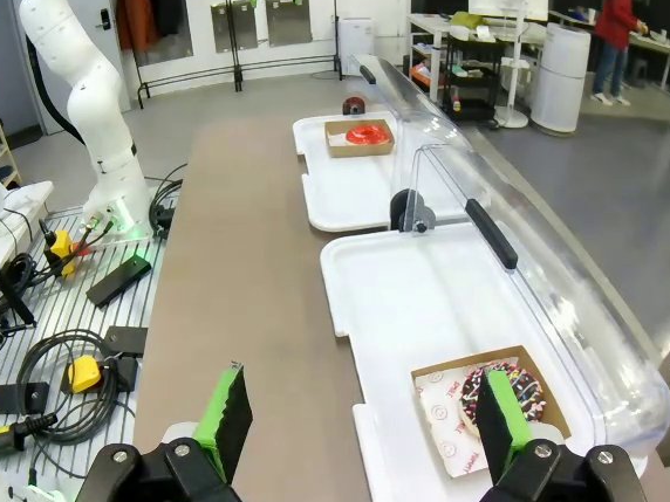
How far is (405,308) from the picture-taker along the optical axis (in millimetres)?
546

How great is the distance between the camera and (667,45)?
368.4cm

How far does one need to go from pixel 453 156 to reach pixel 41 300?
2.932ft

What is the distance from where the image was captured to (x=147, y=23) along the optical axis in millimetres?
3415

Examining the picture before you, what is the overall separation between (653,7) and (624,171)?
3318 mm

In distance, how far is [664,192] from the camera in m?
2.355

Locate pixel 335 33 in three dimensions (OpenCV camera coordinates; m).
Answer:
(0.000, -2.216, 3.942)

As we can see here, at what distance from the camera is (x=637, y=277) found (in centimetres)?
176.3

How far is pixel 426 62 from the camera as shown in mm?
3362

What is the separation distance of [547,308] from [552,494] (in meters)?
0.245

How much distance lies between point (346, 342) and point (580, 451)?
12.19 inches

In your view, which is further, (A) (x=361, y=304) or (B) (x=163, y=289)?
(B) (x=163, y=289)

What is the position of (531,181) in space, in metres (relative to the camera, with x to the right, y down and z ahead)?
(1.228, -0.438, 2.451)

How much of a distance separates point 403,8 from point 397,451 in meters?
4.476

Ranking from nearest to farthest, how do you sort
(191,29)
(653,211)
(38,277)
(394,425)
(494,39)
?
(394,425) < (38,277) < (653,211) < (494,39) < (191,29)

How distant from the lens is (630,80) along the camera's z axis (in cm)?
415.7

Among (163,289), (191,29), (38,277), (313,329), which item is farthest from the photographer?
(191,29)

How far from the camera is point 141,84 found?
3.865 metres

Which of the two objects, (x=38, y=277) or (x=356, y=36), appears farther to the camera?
(x=356, y=36)

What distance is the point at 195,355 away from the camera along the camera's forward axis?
514 millimetres

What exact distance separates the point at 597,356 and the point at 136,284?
2.735 feet

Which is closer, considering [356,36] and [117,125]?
[117,125]

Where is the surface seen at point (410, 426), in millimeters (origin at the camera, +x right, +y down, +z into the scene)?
(79, 185, 418)
